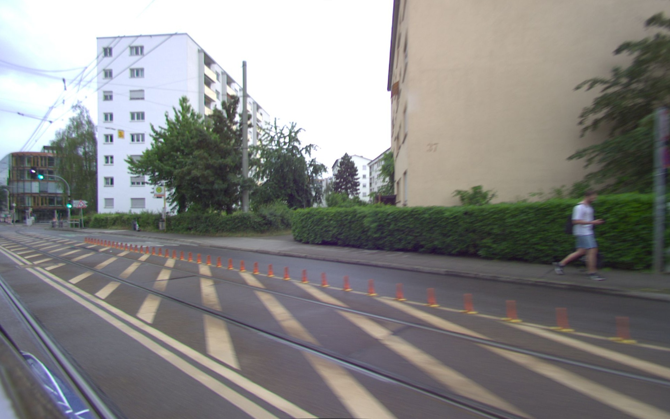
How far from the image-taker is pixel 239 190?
23.1m

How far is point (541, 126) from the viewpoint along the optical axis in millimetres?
12470

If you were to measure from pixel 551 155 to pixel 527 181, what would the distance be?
47.3 inches

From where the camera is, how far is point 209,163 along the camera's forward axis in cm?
2142

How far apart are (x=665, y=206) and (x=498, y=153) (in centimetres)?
540

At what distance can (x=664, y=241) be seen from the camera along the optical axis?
780 centimetres

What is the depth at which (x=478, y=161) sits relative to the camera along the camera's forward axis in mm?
12785

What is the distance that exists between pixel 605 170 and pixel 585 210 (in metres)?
4.20

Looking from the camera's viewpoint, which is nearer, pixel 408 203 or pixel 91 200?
pixel 408 203

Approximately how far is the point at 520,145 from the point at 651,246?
5.58 m

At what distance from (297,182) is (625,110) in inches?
973

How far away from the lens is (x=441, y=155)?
13.0 meters

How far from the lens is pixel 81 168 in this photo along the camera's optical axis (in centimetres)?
4951

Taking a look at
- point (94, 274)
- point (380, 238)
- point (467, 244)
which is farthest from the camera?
point (380, 238)

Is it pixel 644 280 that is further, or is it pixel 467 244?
pixel 467 244

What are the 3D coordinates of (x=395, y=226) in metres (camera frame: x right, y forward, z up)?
(2.32, 12.26, -0.63)

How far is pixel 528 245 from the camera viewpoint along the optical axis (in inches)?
373

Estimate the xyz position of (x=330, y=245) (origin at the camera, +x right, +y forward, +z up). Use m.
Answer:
(0.02, 15.29, -1.57)

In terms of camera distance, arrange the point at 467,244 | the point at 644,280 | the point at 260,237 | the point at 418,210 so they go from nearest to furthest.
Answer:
the point at 644,280 < the point at 467,244 < the point at 418,210 < the point at 260,237

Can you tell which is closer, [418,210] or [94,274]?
[94,274]

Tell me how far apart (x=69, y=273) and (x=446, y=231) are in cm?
1066

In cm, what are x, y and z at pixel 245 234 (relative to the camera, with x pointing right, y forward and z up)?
(-528, 2176, -156)

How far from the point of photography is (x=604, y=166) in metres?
12.2
